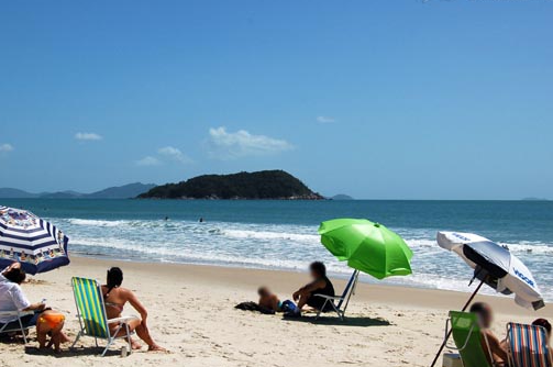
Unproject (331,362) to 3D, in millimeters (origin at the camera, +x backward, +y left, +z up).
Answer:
(-7416, -625, -2045)

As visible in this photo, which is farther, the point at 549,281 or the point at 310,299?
the point at 549,281

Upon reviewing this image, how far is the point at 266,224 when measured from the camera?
1878 inches

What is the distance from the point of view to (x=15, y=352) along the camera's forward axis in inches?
262

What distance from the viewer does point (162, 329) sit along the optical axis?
8.46 meters

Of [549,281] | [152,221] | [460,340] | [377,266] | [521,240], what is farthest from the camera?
[152,221]

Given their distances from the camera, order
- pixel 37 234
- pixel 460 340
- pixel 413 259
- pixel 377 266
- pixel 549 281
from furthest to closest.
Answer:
pixel 413 259, pixel 549 281, pixel 377 266, pixel 37 234, pixel 460 340

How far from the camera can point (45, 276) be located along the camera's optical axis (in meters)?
15.0

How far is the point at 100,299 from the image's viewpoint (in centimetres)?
664

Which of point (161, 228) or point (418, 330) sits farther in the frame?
point (161, 228)

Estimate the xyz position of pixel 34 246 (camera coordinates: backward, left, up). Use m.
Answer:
(-7.51, 2.87, -0.75)

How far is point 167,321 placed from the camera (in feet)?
29.8

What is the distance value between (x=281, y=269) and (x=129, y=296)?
11.9 meters

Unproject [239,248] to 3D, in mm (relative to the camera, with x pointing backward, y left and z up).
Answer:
(-25275, 1477, -2576)

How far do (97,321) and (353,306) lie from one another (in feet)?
20.8

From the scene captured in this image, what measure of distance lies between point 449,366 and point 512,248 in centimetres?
2302

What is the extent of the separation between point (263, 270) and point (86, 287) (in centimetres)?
1177

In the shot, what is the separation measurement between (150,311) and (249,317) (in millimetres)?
1548

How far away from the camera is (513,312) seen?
12.3m

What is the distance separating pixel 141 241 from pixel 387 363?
22487 millimetres

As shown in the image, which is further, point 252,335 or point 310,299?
point 310,299

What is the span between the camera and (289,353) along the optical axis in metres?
7.68

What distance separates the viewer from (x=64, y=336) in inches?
270
